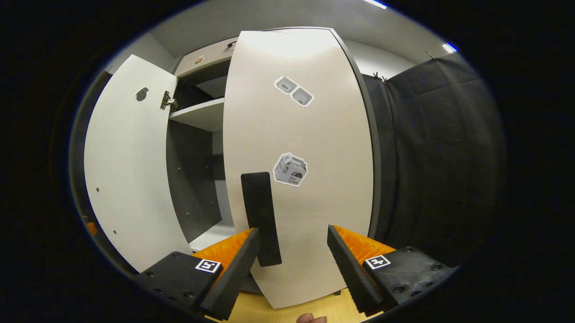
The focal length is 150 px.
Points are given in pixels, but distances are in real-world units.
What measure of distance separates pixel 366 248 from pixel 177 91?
0.558 meters

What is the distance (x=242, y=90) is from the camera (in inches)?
9.84

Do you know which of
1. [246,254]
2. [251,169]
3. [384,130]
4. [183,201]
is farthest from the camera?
[384,130]

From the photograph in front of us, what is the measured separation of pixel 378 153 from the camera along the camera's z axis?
0.826 ft

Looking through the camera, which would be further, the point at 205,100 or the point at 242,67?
the point at 205,100

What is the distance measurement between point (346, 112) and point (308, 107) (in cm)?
7.5

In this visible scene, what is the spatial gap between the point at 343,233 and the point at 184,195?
17.36 inches

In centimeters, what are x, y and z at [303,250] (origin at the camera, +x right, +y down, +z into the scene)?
(3.2, 20.8, 25.2)

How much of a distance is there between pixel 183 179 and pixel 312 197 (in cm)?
38.2

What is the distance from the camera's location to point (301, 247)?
9.93 inches

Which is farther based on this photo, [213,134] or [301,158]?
[213,134]

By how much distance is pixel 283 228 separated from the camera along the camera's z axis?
25.1cm

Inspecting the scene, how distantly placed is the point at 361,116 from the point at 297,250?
0.334 metres

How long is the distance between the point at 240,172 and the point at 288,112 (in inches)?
5.80

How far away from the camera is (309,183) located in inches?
9.96

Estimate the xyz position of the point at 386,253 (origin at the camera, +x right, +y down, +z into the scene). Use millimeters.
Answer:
(70, 74, 68)

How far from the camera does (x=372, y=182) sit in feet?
0.834

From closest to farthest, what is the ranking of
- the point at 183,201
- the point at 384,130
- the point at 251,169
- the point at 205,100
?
the point at 251,169
the point at 183,201
the point at 205,100
the point at 384,130

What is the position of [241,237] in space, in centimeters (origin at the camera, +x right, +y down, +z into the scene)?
(-4.5, 8.3, 12.0)

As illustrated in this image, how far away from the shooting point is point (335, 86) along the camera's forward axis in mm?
256

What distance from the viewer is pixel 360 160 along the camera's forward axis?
255 millimetres

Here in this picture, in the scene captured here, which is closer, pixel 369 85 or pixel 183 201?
pixel 183 201

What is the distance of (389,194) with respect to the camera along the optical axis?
2.878ft
